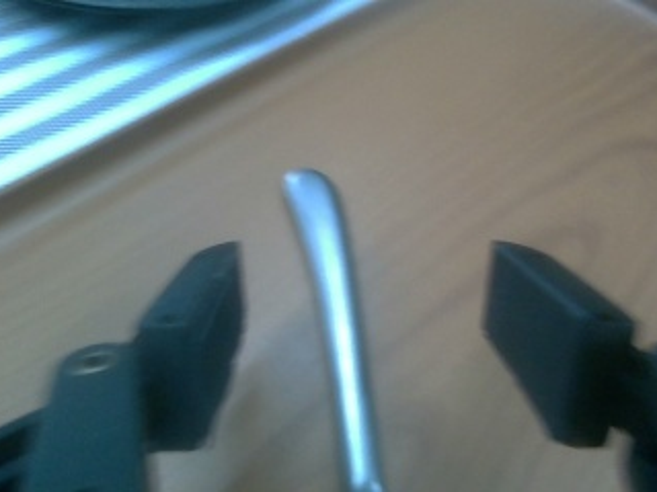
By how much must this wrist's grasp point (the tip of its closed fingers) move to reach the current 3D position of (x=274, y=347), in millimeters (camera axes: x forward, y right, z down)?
(24, -25, 24)

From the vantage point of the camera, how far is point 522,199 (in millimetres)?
175

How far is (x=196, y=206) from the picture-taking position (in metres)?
0.159

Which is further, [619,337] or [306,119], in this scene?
[306,119]

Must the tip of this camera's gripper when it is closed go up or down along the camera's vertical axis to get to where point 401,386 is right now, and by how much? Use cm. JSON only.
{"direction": "down", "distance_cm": 3.5}

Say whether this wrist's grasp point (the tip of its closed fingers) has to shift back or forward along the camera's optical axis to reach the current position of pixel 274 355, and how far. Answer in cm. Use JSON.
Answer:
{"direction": "forward", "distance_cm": 2.3}

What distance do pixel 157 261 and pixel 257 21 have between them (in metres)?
0.138

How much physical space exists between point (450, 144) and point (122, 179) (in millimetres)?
130

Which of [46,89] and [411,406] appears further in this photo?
[46,89]

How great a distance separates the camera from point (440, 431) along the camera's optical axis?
0.427ft

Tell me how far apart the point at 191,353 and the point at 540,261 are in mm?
69

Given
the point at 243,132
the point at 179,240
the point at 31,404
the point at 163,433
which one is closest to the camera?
the point at 163,433

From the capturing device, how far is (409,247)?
160mm

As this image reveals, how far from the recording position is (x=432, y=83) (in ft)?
0.673

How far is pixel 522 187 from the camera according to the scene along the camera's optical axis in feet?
0.586

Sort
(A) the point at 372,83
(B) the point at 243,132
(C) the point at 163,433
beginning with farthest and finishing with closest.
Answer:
(A) the point at 372,83 → (B) the point at 243,132 → (C) the point at 163,433

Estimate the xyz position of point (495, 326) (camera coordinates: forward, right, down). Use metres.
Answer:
(0.096, 0.036, 0.017)

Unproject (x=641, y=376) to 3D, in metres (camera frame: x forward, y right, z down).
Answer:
(0.067, 0.047, 0.020)

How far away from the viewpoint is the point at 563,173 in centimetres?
18.5

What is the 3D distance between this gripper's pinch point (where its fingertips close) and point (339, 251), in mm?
43

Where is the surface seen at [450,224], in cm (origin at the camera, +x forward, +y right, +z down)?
(16.6, 4.5, -0.8)

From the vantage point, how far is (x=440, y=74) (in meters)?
0.208

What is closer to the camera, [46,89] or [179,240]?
[179,240]

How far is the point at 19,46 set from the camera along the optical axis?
0.197m

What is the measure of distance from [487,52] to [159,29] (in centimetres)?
16.0

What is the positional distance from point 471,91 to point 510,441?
14.9 cm

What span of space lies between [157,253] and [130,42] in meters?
0.116
